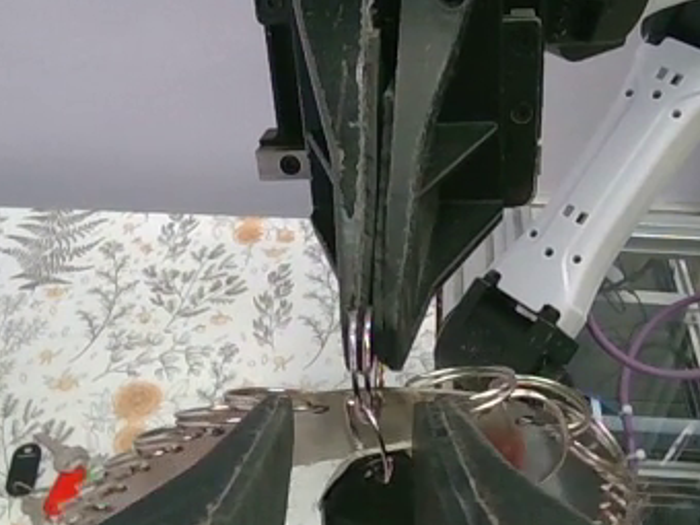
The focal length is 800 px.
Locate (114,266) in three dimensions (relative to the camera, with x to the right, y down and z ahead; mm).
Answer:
(-227, 5, 779)

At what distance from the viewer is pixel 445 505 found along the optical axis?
0.092 metres

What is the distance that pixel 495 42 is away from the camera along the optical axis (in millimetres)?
195

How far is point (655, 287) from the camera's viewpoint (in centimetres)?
75.6

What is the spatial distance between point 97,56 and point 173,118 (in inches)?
3.59

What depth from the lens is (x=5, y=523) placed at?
571 mm

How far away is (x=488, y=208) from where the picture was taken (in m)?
0.213

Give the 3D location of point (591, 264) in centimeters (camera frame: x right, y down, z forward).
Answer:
(15.3, 0.2, 50.4)

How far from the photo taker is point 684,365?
2.233 ft

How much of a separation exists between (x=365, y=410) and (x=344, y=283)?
2.5cm

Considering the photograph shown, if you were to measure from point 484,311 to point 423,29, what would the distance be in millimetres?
371

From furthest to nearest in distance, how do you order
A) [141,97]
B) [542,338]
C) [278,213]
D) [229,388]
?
[278,213]
[141,97]
[229,388]
[542,338]

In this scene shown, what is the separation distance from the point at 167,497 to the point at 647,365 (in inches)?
25.56

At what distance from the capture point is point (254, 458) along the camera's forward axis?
0.350 feet

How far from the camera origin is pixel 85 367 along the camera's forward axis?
68.2 cm

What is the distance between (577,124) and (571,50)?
491mm

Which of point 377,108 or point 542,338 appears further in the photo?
point 542,338

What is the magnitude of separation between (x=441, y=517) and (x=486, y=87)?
133 mm

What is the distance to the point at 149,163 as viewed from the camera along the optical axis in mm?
861

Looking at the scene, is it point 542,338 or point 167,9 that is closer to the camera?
point 542,338

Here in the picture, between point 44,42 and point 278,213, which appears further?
point 278,213

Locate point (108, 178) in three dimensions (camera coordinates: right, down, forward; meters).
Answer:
(-0.261, -0.090, 0.878)

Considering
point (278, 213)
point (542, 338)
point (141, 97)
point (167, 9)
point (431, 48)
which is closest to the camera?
point (431, 48)
